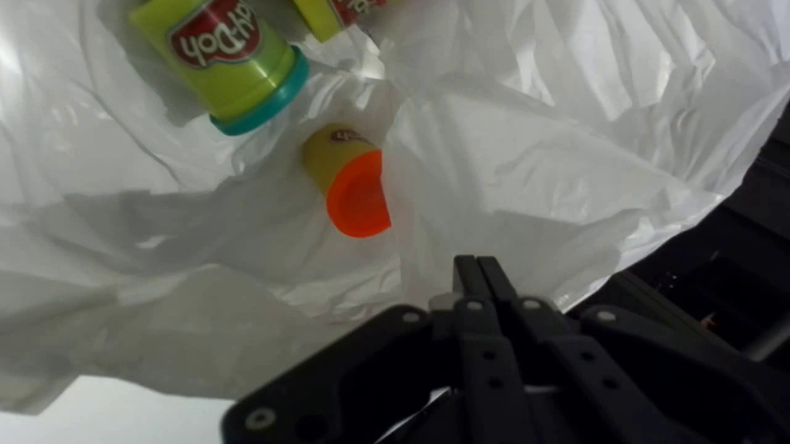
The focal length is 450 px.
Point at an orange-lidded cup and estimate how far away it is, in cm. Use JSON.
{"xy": [341, 158], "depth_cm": 23.2}
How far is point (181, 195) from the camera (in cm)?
23.7
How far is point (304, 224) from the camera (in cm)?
28.8
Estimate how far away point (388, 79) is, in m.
0.254
